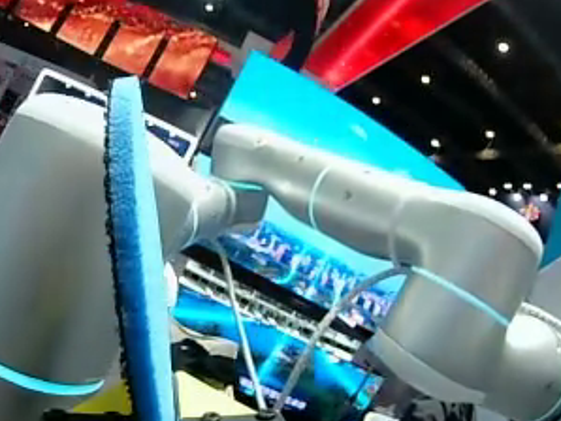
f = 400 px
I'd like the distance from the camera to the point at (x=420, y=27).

Roughly 4.02 m from the viewpoint.

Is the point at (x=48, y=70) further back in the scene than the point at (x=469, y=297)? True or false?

True.

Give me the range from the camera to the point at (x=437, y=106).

6.61 m.

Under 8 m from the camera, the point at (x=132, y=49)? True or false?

True.

